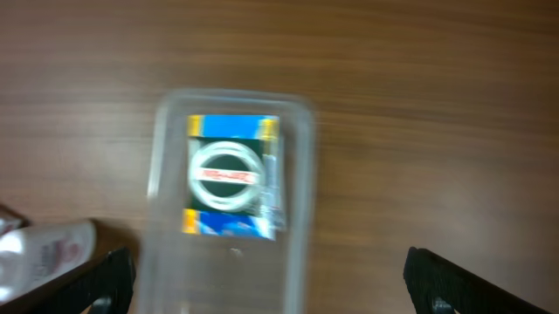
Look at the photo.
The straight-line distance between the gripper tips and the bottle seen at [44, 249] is 28 cm.
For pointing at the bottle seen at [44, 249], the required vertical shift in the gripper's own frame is down.
